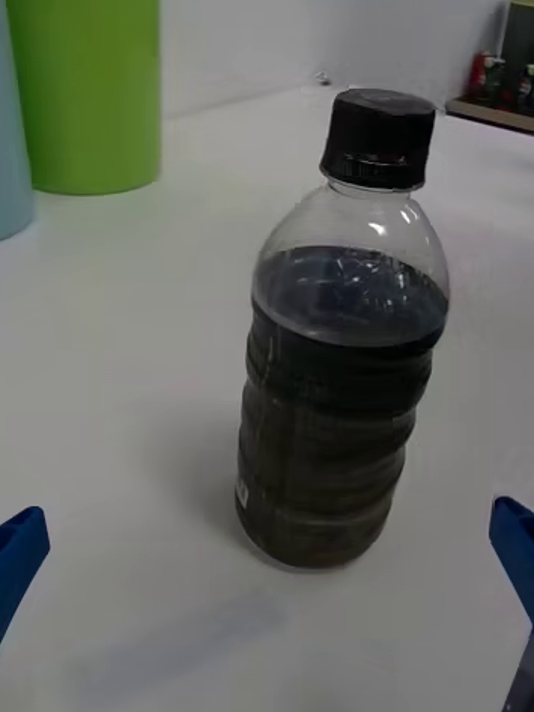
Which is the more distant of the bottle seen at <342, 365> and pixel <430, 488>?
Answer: pixel <430, 488>
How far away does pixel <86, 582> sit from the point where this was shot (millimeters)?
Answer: 239 mm
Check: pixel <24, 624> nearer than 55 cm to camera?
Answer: yep
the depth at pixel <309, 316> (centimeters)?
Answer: 18.1 cm
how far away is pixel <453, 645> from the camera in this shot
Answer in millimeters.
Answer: 227 mm
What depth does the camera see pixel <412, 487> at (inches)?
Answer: 11.5 in
